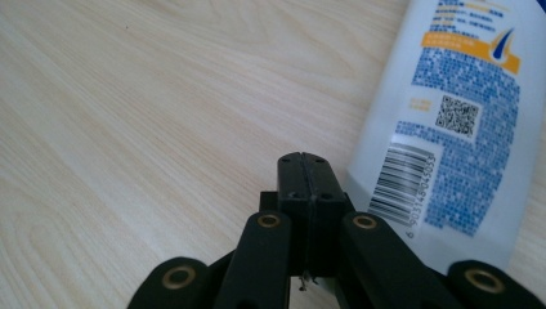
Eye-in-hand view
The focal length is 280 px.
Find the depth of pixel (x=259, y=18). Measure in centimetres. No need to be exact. Roughly 17 centimetres
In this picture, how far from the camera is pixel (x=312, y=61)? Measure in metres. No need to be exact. Roughly 0.16 metres
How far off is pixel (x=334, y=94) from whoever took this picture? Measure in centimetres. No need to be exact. Roughly 15 centimetres
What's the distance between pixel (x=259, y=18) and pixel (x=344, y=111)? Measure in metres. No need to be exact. Roughly 0.08 metres
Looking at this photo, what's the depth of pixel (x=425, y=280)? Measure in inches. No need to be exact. Roughly 2 inches
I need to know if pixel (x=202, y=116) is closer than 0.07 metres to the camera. No
